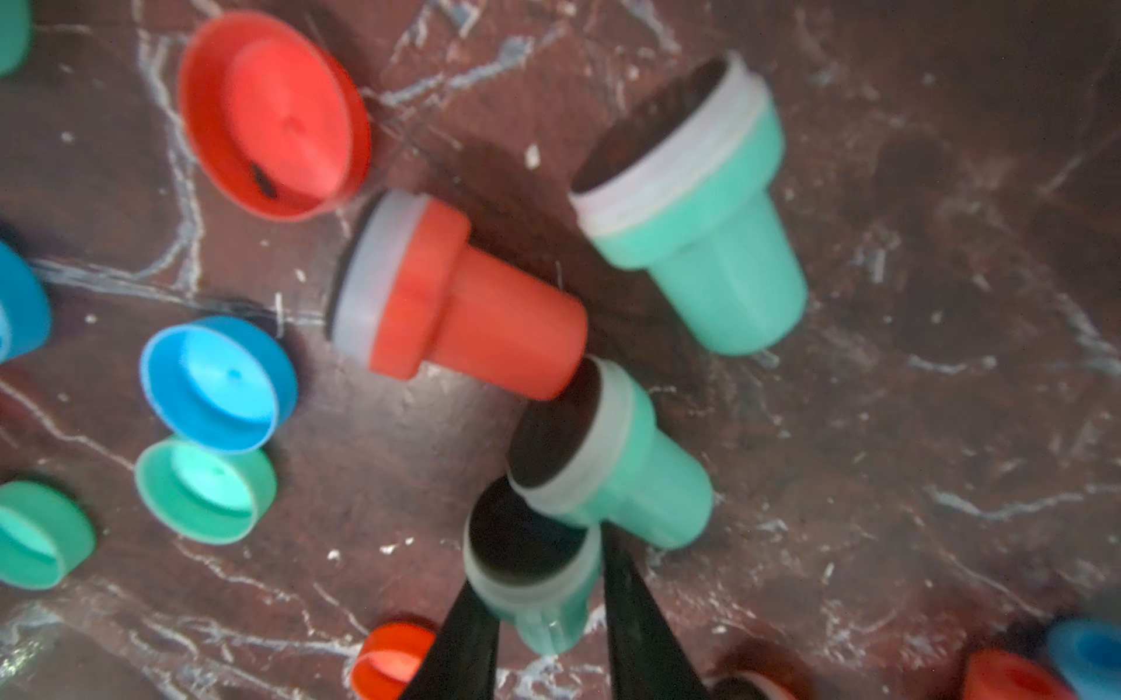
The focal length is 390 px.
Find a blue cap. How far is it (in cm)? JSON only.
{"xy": [216, 370], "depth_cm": 8.2}
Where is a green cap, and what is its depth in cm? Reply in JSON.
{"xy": [208, 494], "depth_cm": 9.6}
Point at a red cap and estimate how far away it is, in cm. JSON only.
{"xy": [270, 100], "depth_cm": 6.3}
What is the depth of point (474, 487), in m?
0.092
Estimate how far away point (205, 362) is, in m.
0.081
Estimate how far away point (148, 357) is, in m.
0.076
